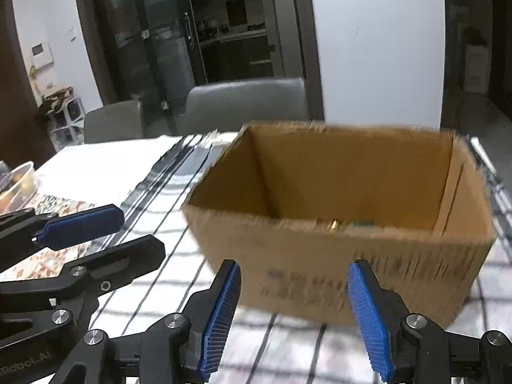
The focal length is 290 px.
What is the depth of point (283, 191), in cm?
36.3
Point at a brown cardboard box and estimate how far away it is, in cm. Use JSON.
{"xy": [405, 195], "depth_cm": 31.2}
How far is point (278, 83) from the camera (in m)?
0.68
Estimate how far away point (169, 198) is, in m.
0.50
